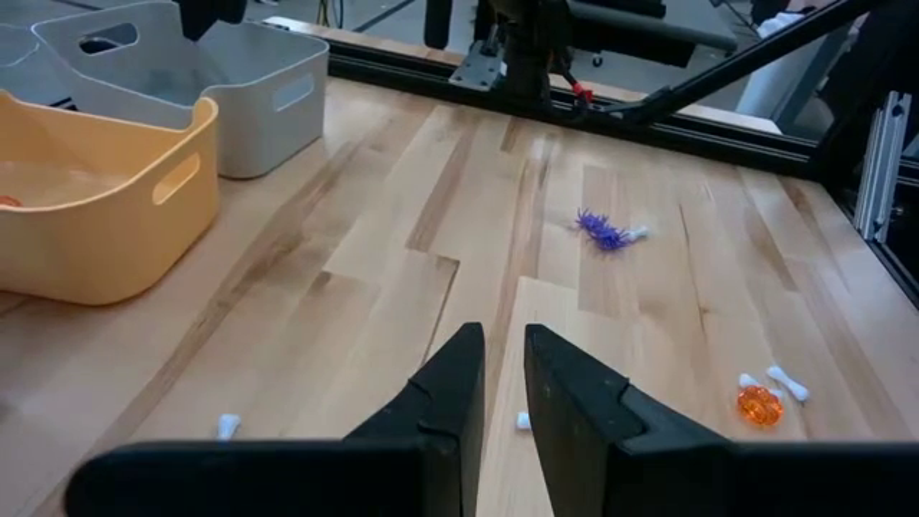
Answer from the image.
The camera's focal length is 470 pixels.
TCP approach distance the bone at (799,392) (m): 0.143
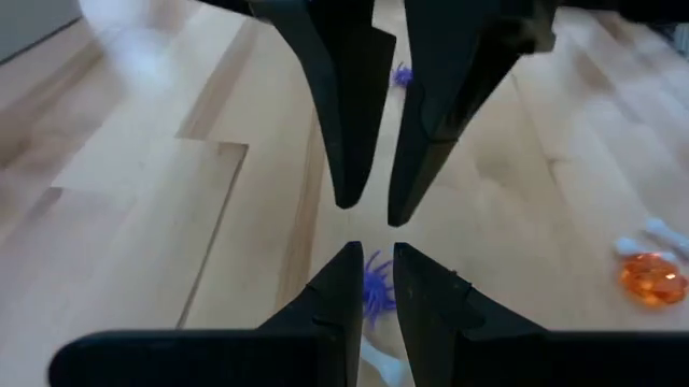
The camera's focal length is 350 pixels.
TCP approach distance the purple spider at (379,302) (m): 0.021
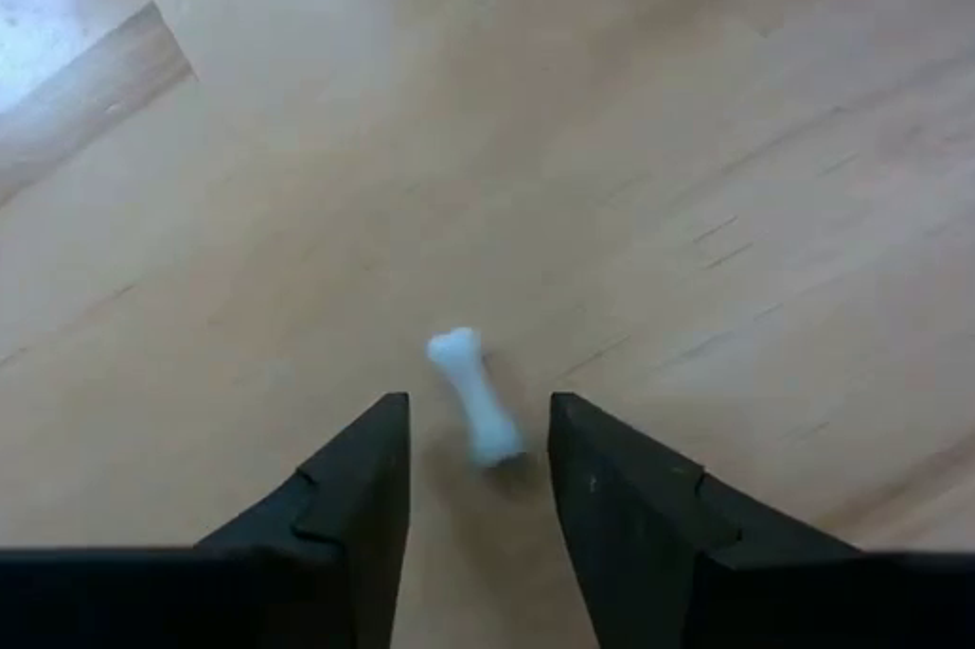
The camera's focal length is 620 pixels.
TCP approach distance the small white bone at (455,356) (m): 0.008
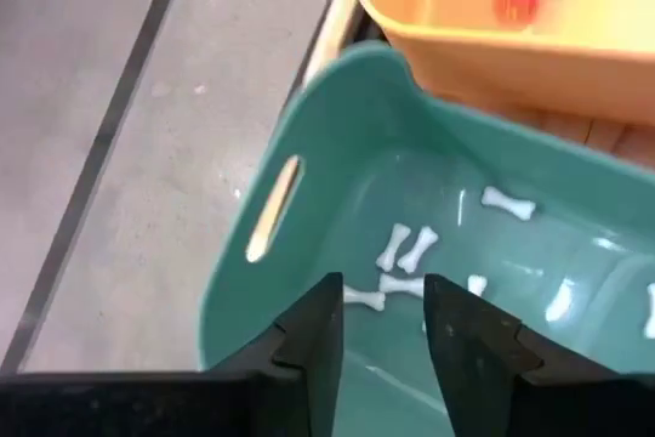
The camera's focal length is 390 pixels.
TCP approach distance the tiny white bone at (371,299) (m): 0.081
